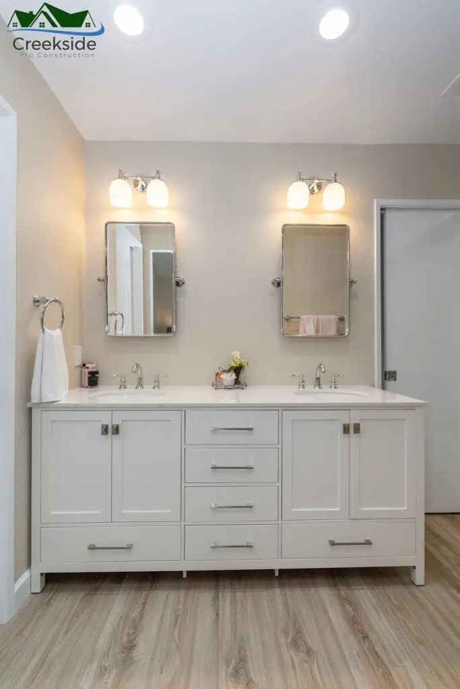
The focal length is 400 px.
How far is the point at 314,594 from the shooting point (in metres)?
1.81

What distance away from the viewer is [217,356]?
246 cm

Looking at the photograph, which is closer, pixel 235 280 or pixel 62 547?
pixel 62 547

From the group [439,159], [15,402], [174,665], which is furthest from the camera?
[439,159]

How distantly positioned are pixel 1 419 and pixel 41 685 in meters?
0.95

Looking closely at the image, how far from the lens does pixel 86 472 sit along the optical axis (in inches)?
72.4

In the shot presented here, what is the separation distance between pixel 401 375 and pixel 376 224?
985mm

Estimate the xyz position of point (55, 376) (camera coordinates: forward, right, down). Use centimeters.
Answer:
(182, -80, 15)

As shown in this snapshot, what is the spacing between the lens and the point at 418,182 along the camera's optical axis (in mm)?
2523

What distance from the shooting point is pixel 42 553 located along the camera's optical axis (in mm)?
1820

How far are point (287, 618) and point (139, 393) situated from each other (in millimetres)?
1314

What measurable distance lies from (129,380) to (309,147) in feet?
6.04

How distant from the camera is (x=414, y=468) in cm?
190

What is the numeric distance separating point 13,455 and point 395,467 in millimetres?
1728

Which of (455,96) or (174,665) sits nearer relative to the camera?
(174,665)

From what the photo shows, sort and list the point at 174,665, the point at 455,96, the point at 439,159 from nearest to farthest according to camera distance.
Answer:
the point at 174,665 → the point at 455,96 → the point at 439,159

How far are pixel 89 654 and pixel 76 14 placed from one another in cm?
249

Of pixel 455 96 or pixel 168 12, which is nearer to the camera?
pixel 168 12

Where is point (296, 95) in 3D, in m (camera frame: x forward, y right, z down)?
(2.05, 0.34, -1.29)

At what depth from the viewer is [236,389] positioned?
7.61 ft

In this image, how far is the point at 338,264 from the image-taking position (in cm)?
247

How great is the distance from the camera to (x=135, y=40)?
166cm

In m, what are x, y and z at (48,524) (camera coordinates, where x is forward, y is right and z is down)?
(1.83, -0.83, 0.83)
